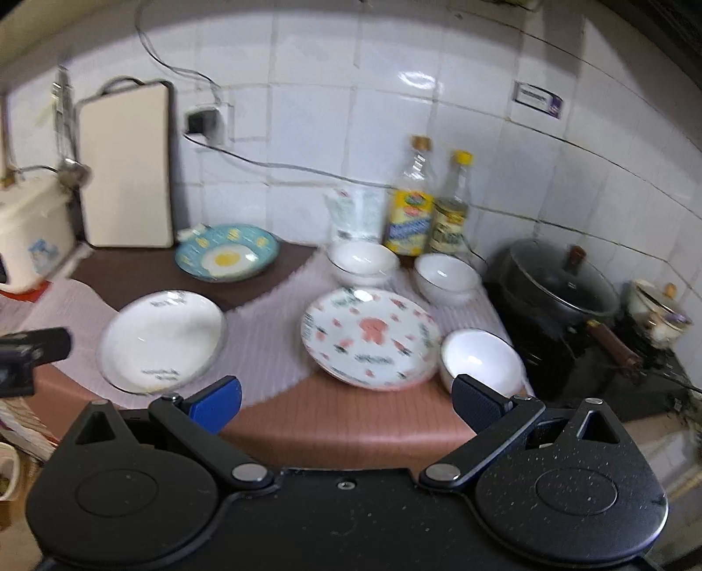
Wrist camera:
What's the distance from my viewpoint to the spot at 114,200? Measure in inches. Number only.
22.1
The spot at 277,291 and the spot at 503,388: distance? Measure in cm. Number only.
39.3
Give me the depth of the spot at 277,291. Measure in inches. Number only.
21.9
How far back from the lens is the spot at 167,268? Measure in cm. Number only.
57.7
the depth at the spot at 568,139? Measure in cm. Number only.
51.9
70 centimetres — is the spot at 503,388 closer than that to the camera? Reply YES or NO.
YES
